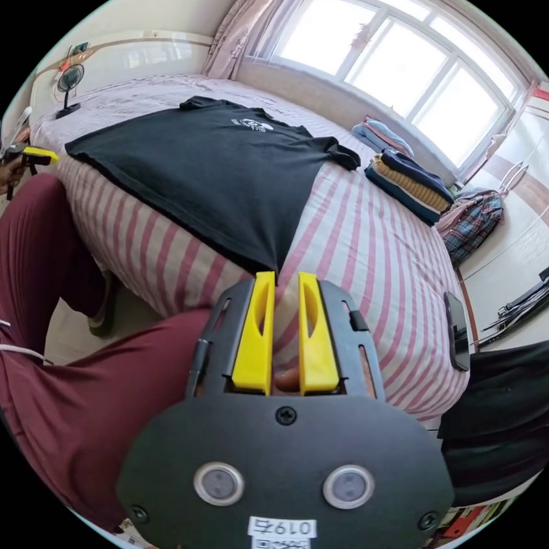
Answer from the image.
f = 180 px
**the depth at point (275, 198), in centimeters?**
Point (275, 198) sits about 26.0 cm away.

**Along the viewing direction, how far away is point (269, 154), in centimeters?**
It's roughly 34.5 cm from the lens.

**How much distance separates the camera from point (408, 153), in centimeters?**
Its depth is about 95.8 cm.

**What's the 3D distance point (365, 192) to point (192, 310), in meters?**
Just about 0.499 m.

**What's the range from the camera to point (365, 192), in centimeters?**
It's 43.8 cm away.

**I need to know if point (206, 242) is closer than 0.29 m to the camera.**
yes

